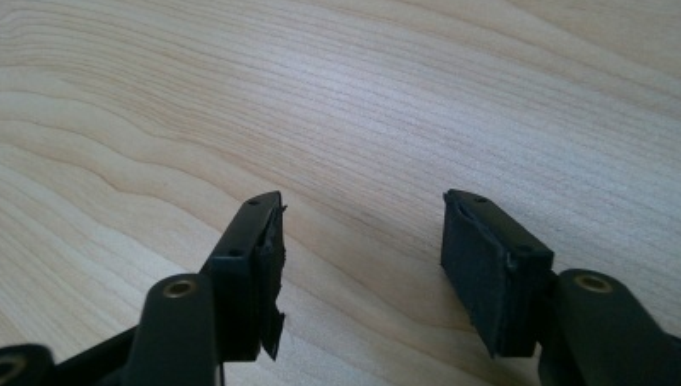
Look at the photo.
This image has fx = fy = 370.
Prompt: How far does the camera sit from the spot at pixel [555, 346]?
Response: approximately 0.062 m

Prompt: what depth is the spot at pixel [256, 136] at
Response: approximately 0.145 m

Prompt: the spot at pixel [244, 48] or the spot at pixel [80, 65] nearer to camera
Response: the spot at pixel [244, 48]

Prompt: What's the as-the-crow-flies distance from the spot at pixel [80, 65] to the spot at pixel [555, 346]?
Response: approximately 0.229 m

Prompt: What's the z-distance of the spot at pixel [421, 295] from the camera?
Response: approximately 0.113 m

